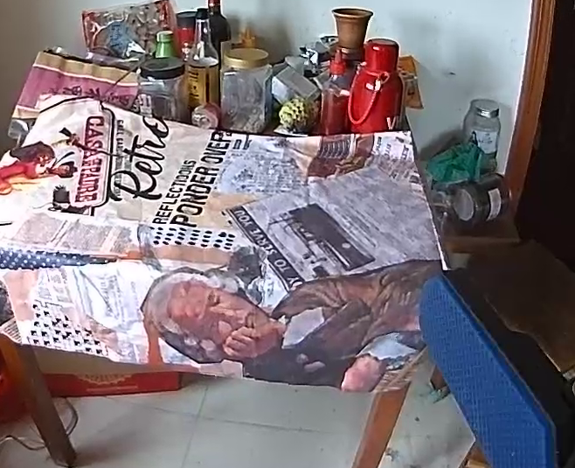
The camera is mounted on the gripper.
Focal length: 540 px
Prompt: how far is the desk at (x=363, y=457) from pixel (x=456, y=213) in real life
In centimetres, please. Number only.
Response: 60.9

Prompt: how far is pixel (x=350, y=94) from pixel (x=213, y=142) in real life
In centimetres, please. Number only.
Response: 28.3

Prompt: how far is pixel (x=10, y=16) from pixel (x=533, y=126) in real life
In centimetres, please. Number only.
Response: 148.2

Prompt: how far is pixel (x=150, y=311) from pixel (x=413, y=51) in real life
In centimetres, please. Number only.
Response: 92.1

Prompt: Check the photo: how much farther is pixel (x=456, y=213) than pixel (x=350, y=94)? In centimetres, please. Number only.
Response: 25.2

Prompt: Find the difference in distance from the camera, pixel (x=10, y=16) versus the desk at (x=363, y=457). In centimetres, please. Number only.
Response: 28.7

Prompt: Give me the range from the camera to pixel (x=533, y=126). In centimetres, please. Number only.
Response: 134.1

